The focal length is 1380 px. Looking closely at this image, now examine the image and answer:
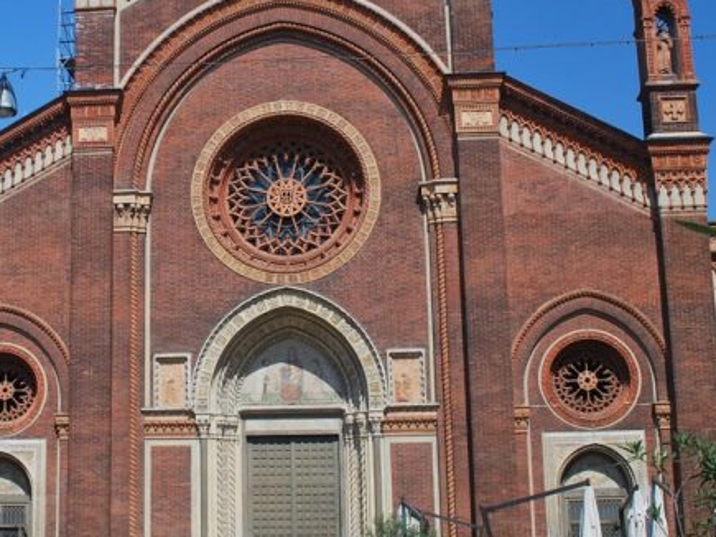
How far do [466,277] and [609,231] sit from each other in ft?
11.8

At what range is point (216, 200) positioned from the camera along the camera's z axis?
34.6 m

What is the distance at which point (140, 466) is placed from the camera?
1294 inches

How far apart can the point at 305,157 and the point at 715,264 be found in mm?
10074

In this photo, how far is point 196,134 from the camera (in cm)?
3450

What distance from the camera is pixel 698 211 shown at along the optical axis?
33.1 metres

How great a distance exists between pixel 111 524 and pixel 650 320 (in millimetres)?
13303

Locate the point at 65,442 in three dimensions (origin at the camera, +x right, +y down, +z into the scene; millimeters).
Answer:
(-7032, 4186, 32974)

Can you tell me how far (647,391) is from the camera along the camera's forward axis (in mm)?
32644

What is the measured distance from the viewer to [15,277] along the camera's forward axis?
1333 inches

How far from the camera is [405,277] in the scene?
110ft

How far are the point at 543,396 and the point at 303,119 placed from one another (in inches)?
348

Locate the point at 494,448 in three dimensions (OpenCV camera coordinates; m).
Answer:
(3.02, 4.03, 31.96)

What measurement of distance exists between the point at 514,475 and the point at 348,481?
4219mm

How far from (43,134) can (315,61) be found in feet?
23.5

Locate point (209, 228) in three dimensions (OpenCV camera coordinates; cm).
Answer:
(-366, -100, 3409)

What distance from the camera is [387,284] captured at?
110ft

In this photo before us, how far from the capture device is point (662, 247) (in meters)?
33.0
